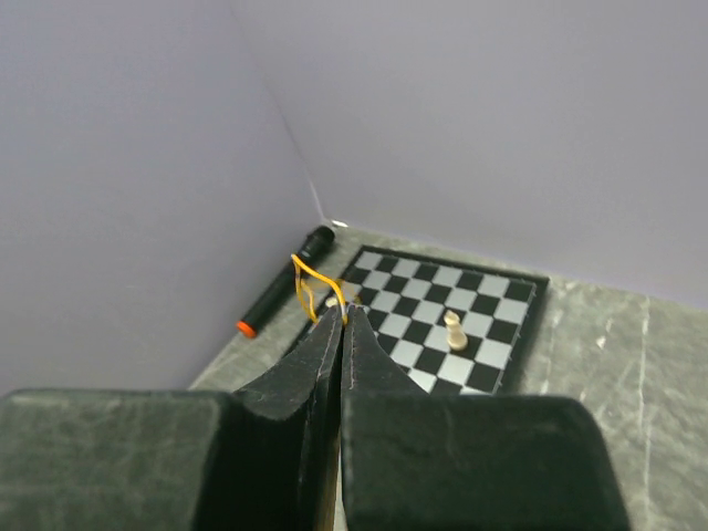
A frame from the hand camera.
Question: The spot at pixel <305, 220> farther than the spot at pixel <107, 104> by?
Answer: 32.4 centimetres

Question: How far is it from the spot at pixel <107, 104> over to the spot at pixel <341, 266>?
Answer: 42.1 centimetres

Question: Find the depth of the spot at pixel <47, 239>.
Answer: 52.1 centimetres

Question: In this image, which is closer: the spot at pixel <170, 56> or the spot at pixel <256, 332>?
Answer: The spot at pixel <170, 56>

Question: How far from the camera would you say the spot at pixel <341, 266> is?
Answer: 77.6 centimetres

Question: What's the camera's distance to the spot at pixel <349, 292>?
Answer: 69.6 centimetres

